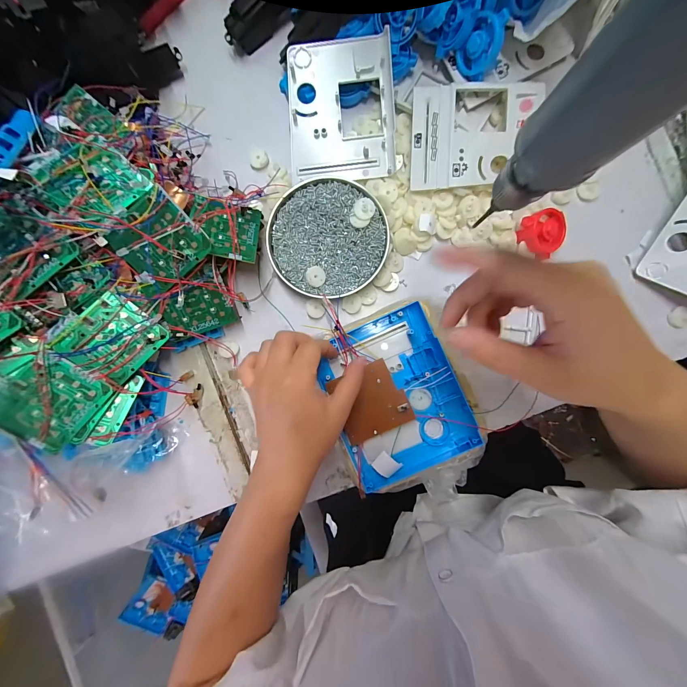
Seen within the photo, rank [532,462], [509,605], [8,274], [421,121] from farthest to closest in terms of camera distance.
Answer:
[532,462], [421,121], [8,274], [509,605]

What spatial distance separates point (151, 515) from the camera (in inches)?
13.33

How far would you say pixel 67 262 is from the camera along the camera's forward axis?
264 millimetres

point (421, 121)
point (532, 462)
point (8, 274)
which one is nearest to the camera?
point (8, 274)

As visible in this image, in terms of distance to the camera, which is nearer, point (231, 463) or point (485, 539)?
point (485, 539)

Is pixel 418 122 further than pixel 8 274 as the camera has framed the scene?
Yes

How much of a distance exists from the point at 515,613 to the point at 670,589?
0.094 m

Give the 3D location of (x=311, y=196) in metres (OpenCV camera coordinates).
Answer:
(-0.036, -0.169, 0.334)

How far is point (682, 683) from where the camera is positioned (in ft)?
0.490

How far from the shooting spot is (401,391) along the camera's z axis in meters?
0.307

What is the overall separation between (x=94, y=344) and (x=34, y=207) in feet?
0.418

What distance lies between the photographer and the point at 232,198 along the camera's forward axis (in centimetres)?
31.6

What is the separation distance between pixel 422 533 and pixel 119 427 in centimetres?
32.9

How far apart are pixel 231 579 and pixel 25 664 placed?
1.747m

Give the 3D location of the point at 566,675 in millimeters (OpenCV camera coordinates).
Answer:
(123, 183, 161)

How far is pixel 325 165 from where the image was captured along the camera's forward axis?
34.2cm

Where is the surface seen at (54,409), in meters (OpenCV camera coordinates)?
(-0.259, 0.059, 0.262)

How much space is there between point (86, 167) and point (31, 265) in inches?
3.88

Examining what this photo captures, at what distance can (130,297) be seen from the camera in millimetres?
289

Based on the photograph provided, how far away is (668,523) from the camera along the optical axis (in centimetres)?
22.4

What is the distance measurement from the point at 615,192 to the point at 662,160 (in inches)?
2.61

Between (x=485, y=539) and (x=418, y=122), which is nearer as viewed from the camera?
(x=485, y=539)

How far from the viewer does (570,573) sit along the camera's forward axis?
209 millimetres
